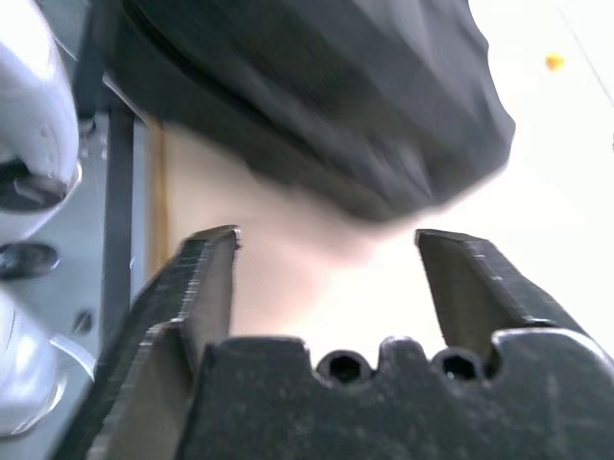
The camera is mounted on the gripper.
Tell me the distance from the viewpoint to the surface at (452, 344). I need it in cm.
approx. 8.7 cm

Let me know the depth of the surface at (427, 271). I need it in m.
approx. 0.105 m

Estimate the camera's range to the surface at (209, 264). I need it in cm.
approx. 7.4 cm

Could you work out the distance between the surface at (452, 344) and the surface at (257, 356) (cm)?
approx. 5.3 cm

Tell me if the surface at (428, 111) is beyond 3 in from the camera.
yep

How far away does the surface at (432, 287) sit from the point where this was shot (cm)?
approx. 10.1 cm

